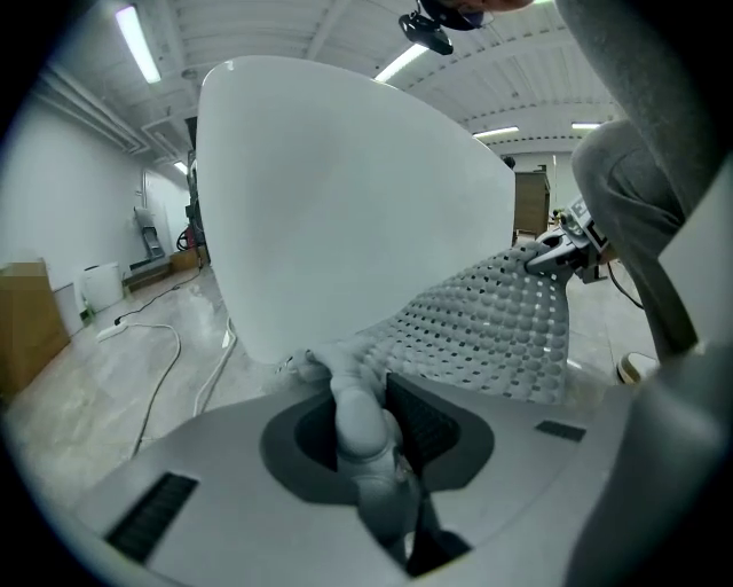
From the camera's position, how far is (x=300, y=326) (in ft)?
0.95

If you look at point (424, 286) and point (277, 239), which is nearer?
point (277, 239)

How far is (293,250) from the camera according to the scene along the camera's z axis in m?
0.26

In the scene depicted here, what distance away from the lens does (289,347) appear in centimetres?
28.8

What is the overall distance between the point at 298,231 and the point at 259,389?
10.50 inches

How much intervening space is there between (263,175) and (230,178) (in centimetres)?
4.8

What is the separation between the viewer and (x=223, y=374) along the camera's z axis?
0.26 meters

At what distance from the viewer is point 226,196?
182mm

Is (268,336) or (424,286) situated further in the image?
(424,286)

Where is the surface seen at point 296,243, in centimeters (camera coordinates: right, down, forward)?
(-11.5, -7.4, 25.5)

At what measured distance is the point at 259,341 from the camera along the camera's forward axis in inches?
10.77

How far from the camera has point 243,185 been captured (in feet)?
0.62

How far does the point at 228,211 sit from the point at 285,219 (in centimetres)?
8.6

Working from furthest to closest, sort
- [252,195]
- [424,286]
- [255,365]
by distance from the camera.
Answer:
[424,286], [255,365], [252,195]

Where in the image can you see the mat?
(491,326)

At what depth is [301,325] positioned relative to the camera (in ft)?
0.95

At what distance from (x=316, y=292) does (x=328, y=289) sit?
0.02 metres

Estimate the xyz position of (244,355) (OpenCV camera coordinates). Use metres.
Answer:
(-0.271, 0.143, 0.315)
